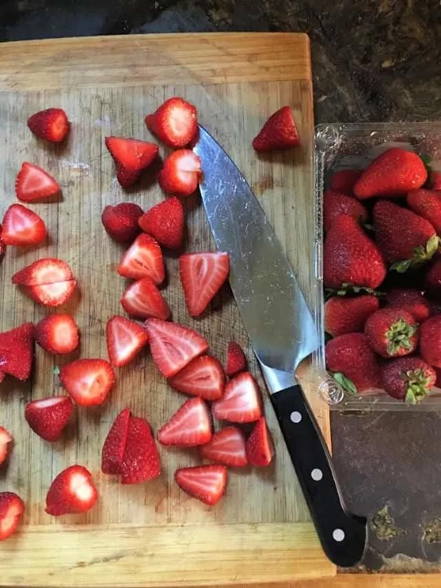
In real life, the halved strawberry at x=140, y=453 is about 0.04 m long.
As the crow flies, the halved strawberry at x=140, y=453 to the black knife handle at x=319, y=480 is 0.12 m.
The real width of the chef's knife is roughly 0.04 m.
The longest measurement of the black knife handle is around 0.13 m.
